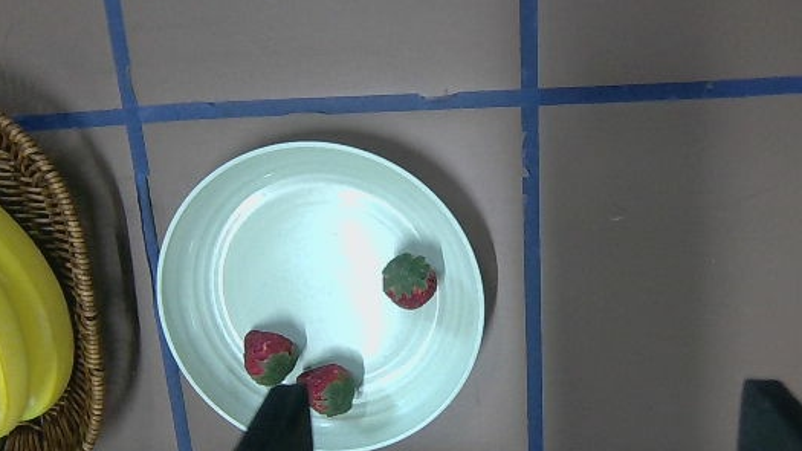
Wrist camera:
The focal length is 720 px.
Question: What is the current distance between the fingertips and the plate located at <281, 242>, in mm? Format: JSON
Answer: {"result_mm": 303}

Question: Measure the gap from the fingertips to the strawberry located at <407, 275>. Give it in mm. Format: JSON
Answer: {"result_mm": 252}

